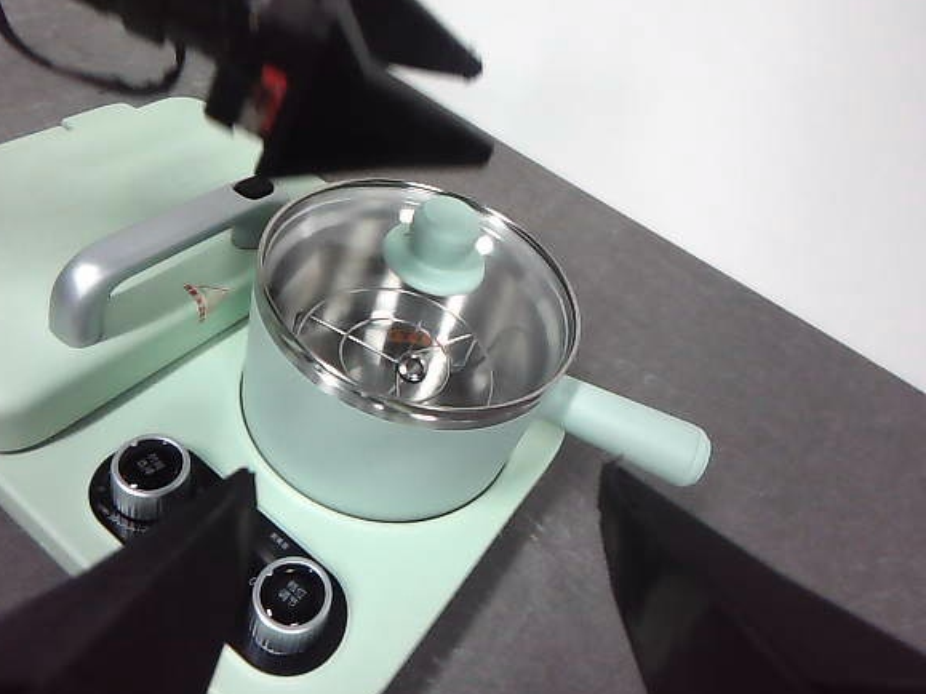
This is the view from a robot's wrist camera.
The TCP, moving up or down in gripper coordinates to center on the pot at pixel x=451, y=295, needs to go 1.4 in down.
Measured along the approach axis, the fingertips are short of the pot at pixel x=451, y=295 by 7.8 in.
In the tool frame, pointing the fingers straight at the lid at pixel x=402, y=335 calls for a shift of 0.6 in left and 3.2 in down.
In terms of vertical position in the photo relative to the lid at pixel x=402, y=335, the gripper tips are further down.
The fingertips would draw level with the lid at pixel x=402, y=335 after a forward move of 10.3 in.
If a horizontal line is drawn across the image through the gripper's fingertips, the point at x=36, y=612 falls below it.
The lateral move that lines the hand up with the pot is 0.4 in right.
